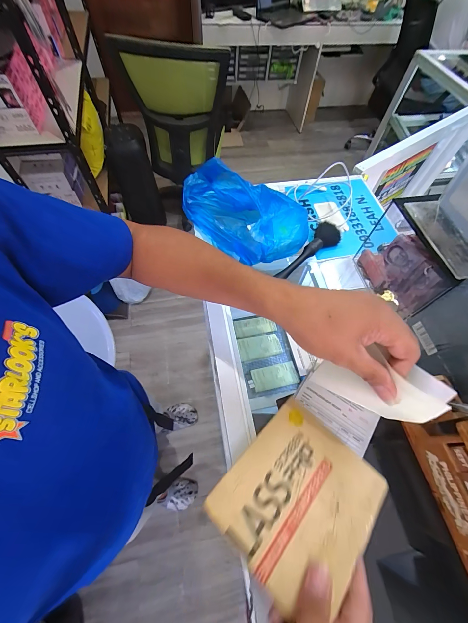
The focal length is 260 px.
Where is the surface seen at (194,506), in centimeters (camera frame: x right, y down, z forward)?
(-17.5, 85.5, 112.1)

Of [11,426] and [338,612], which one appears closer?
[11,426]

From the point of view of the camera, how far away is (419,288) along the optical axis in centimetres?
40.0

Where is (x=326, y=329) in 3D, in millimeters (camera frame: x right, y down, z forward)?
(85, 17, 234)

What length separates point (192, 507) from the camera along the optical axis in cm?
112.7

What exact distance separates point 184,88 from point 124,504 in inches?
51.92

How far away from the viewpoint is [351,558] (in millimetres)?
242

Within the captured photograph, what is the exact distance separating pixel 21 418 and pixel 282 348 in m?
0.80

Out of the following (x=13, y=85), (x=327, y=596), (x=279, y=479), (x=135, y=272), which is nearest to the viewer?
(x=327, y=596)

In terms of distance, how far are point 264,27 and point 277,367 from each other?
2045 millimetres

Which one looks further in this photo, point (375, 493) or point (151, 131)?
point (151, 131)

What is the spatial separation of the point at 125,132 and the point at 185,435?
1.51 metres

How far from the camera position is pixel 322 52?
2.02 metres

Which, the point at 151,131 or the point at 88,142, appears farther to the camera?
the point at 151,131

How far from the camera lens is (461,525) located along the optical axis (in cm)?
28.1

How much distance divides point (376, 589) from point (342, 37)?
2943 mm

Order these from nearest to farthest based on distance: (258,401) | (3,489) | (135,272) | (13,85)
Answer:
(3,489) → (135,272) → (258,401) → (13,85)

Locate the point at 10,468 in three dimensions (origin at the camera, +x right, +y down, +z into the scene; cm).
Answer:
(-15.5, 10.9, 17.8)

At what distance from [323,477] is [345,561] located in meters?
0.07

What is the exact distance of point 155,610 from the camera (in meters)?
1.01

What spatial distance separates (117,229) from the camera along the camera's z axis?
317 millimetres

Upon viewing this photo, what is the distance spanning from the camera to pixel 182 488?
44.56 inches

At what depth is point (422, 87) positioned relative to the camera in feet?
6.32
